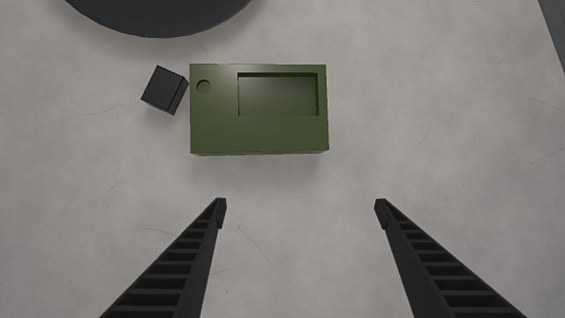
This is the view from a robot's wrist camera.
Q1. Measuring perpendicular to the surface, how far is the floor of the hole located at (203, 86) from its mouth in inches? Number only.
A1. 0.2

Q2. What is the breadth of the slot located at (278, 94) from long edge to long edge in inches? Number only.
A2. 1.4

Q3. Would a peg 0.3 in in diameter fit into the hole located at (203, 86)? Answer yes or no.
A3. yes

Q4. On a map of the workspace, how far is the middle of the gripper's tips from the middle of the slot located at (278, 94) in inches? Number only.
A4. 3.2

